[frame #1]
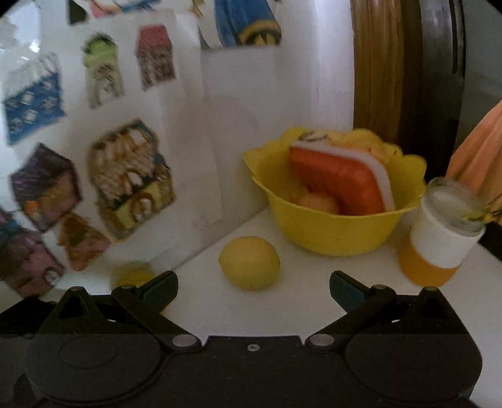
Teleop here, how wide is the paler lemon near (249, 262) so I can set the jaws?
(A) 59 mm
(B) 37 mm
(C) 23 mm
A

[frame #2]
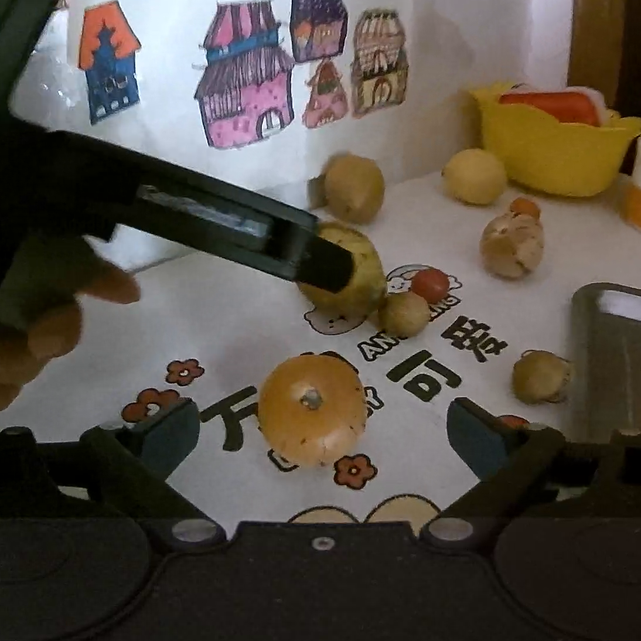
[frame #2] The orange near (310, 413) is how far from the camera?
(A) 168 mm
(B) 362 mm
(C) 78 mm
A

